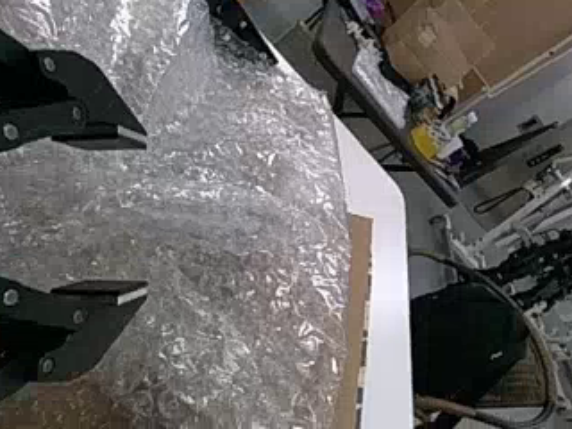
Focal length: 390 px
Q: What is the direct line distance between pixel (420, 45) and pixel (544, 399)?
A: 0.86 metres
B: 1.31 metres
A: B: 1.31 metres
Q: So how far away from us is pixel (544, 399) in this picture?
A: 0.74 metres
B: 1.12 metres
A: B: 1.12 metres
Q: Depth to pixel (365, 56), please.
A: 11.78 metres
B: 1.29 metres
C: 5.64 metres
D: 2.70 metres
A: B: 1.29 metres
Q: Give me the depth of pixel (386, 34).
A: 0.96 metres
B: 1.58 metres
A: B: 1.58 metres
